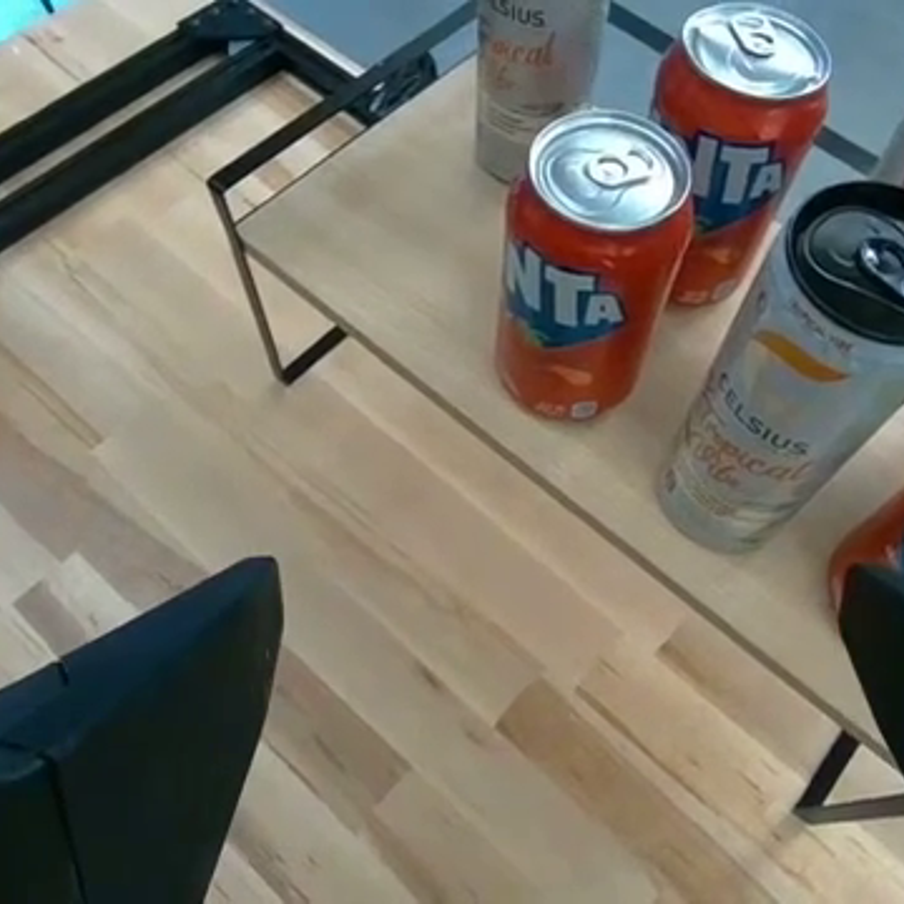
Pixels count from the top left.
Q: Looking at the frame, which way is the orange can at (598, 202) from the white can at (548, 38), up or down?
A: Down
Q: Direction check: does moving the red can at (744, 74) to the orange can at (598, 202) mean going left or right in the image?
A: Left
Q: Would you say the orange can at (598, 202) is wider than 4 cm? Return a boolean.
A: True
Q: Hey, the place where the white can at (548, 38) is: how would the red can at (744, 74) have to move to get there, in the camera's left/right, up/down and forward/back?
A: Left: 6.8 cm, then up: 3.7 cm, then forward: 4.8 cm
